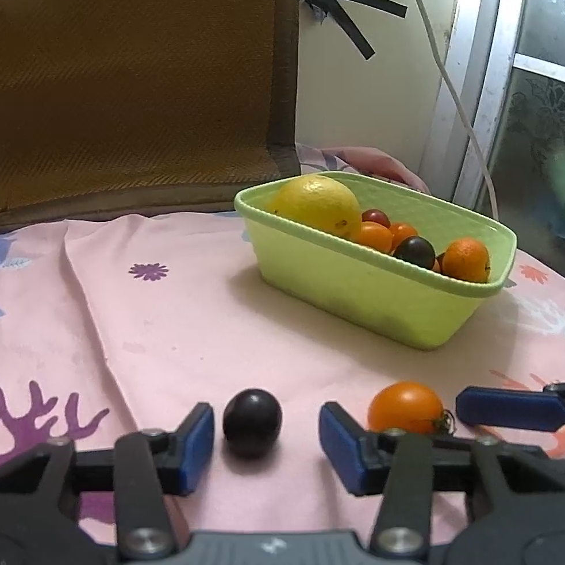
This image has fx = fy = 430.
- Pulled directly away from the camera, would the yellow fruit at x=318, y=202 lead the way ahead of the small dark round fruit at x=251, y=422?
[A] yes
[B] no
- [A] yes
- Looking at a transparency of this image from the side where it reads correctly, is the brown woven cushion at x=117, y=64 to the left or right?
[A] left
[B] right
- [A] left
- If you rotated this photo by 180 degrees, would the yellow fruit at x=318, y=202 be the higher of the two, compared with the small dark round fruit at x=251, y=422?
[A] yes
[B] no
- [B] no
- Moving the green basket at x=414, y=305 the greatest distance sideways to touch a side border, which border, right or left, would it touch?
[A] right
[B] left
- [B] left
